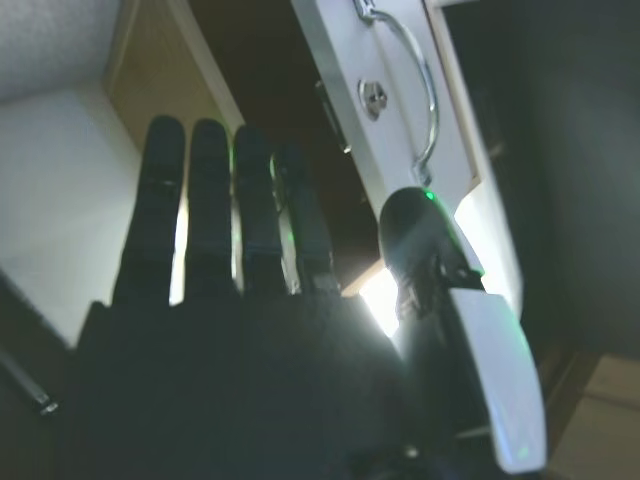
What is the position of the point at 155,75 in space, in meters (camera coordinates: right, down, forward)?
(-0.132, -0.145, 0.245)

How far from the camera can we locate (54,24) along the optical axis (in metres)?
0.216

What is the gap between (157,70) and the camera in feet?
0.780

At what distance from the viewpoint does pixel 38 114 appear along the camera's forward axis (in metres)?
0.317

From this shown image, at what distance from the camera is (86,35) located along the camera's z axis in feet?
0.819

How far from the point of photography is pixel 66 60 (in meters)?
0.270

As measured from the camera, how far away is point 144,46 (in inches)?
9.16

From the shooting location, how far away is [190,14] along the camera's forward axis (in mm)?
191

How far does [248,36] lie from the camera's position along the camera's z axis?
213 millimetres

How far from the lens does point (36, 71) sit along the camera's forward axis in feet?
0.872
